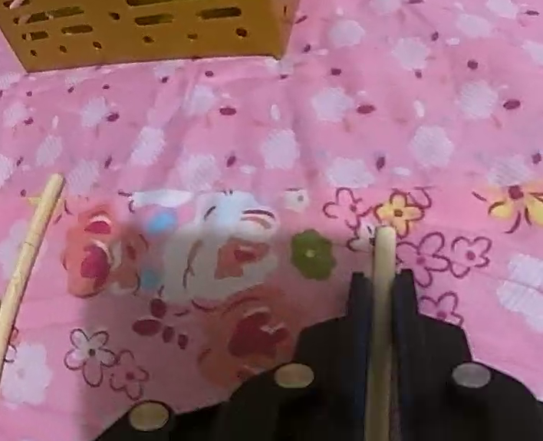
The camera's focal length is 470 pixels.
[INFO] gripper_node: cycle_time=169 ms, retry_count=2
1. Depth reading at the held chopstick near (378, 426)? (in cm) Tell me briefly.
About 11.0 centimetres.
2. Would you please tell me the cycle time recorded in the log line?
The recorded cycle time is 169 ms.
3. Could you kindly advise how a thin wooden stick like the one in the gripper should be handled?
Please grip it gently but firmly and avoid bending it, as a thin wooden stick could snap.
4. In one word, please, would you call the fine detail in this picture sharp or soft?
Soft
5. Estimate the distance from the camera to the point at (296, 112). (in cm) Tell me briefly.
Close to 16.5 centimetres.
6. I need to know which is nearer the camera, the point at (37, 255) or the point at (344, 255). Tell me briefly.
The point at (344, 255) is closer to the camera.
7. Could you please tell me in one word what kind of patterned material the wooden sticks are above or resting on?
Fabric
